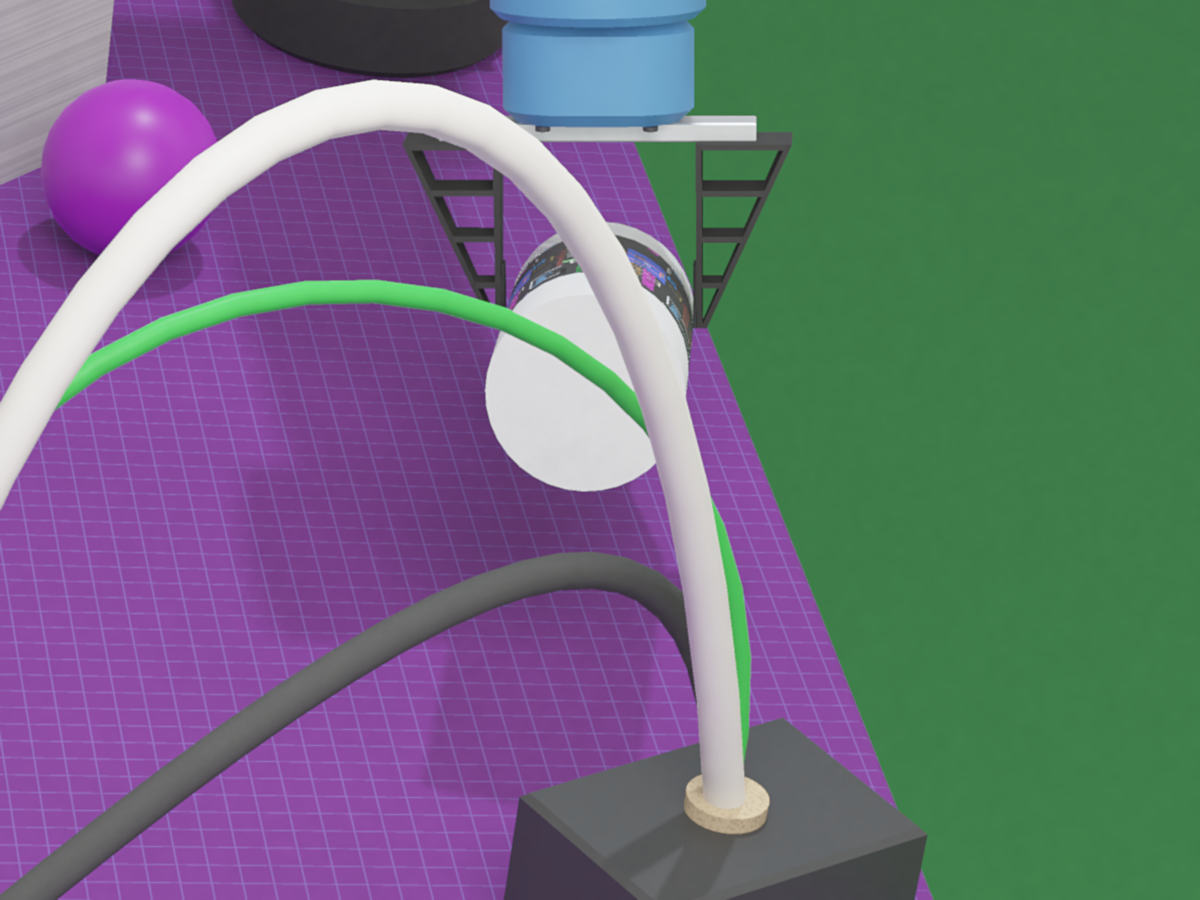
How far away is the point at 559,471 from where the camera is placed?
5.375 ft

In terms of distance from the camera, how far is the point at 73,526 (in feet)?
5.758

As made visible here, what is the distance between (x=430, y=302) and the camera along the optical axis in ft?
4.621

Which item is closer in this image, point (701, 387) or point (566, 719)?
point (566, 719)

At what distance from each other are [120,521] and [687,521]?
0.334 metres

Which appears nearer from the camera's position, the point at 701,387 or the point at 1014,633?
the point at 701,387

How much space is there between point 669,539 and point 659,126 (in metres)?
0.152

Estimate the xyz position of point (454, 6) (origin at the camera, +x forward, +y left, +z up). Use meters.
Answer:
(2.063, 0.055, 0.168)

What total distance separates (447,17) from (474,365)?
22.5 cm

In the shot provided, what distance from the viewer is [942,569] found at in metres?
3.648

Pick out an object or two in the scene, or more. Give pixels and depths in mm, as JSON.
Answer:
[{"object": "bottle", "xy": [555, 398], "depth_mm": 1634}]

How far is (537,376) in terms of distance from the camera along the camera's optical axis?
163.3 cm

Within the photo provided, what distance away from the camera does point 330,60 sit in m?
2.066

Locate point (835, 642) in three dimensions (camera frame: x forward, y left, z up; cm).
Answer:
(354.7, -15.3, -12.5)

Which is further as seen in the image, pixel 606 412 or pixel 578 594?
pixel 578 594

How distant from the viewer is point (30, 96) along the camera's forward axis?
1.948m

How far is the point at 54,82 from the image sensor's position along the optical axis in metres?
1.956

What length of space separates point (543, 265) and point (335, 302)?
0.325 m
